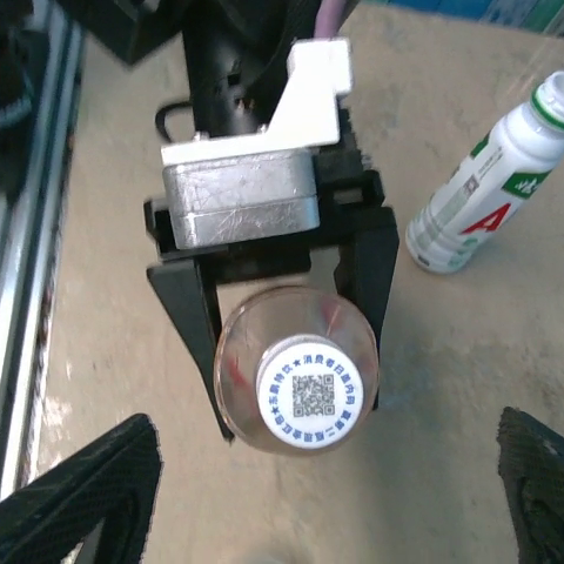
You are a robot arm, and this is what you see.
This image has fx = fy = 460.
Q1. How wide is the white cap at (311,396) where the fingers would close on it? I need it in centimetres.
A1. 2.9 centimetres

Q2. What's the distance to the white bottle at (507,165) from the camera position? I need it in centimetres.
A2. 32.5 centimetres

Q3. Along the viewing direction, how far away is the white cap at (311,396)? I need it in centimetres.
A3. 12.6 centimetres

